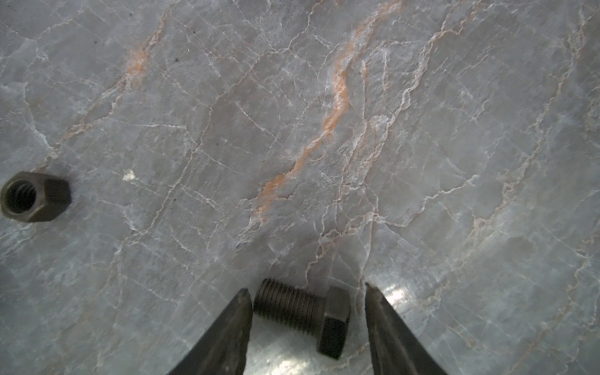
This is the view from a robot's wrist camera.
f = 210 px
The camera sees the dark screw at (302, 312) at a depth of 0.088 metres.
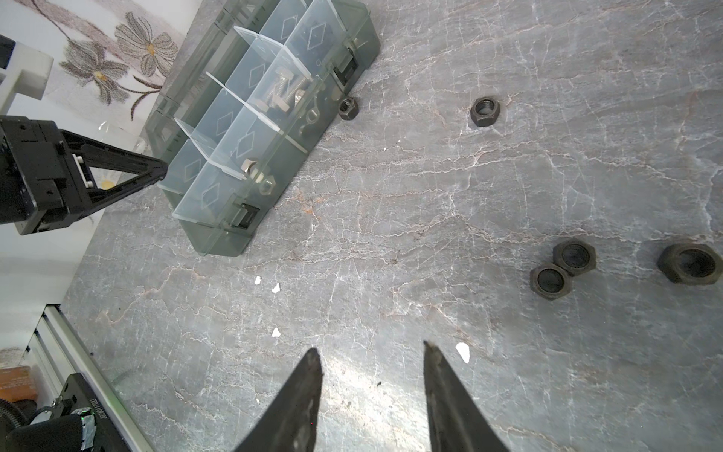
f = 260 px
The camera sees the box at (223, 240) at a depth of 0.275 metres.
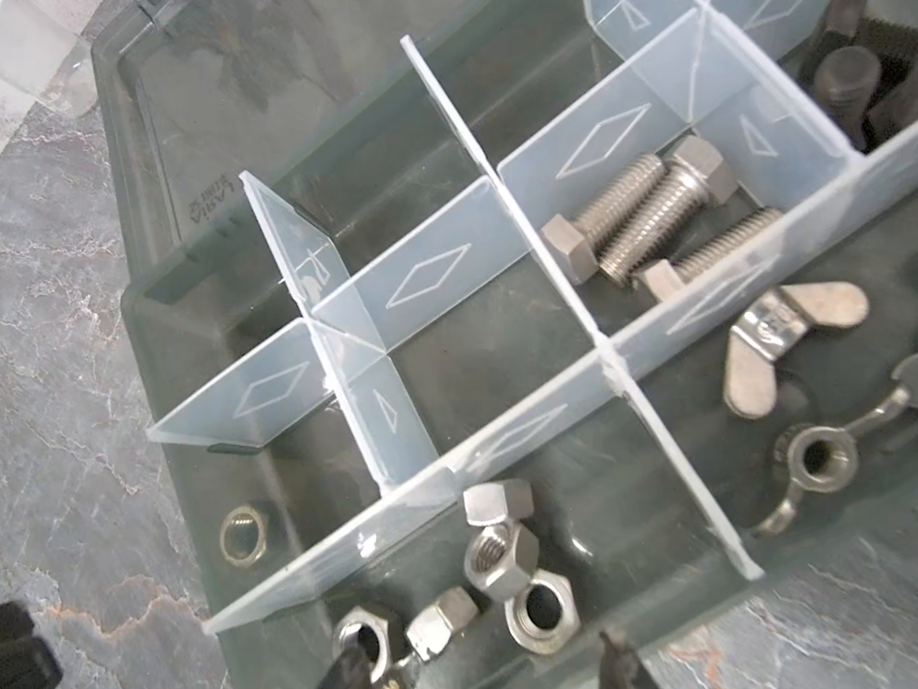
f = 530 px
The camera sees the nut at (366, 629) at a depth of 0.198 metres.
